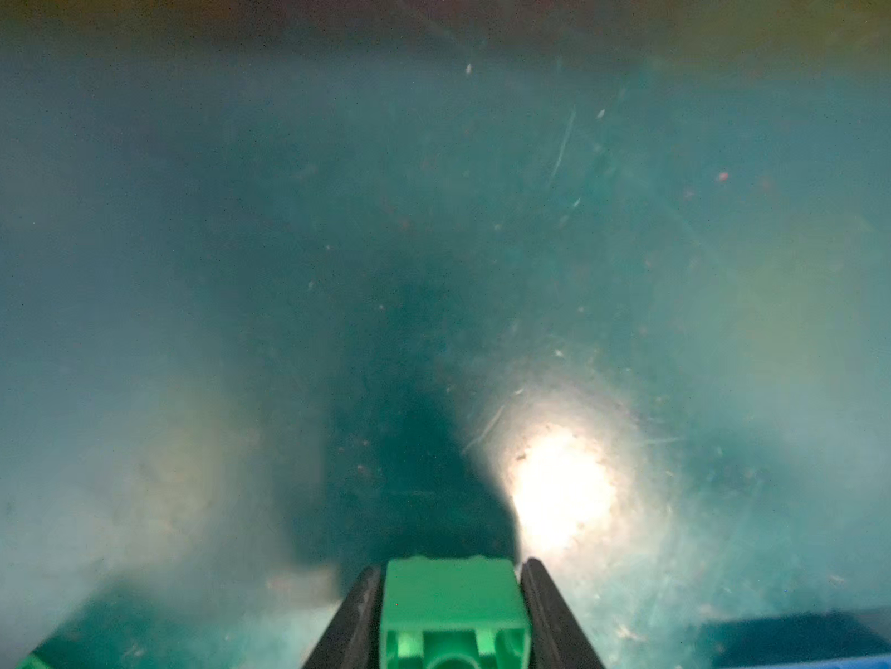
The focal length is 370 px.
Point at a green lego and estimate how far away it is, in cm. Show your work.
Location: (471, 637)
Edges: (382, 612), (526, 612)
Apparent size = 526 − 382 = 144 px
Actual size ≈ 3.0 cm
Distance from the camera = focal length × actual size / apparent size = 370 × 3.0 / 144 = 7.7 cm
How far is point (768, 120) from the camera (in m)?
0.084
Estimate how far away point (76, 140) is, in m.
0.077
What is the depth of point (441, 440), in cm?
9.5
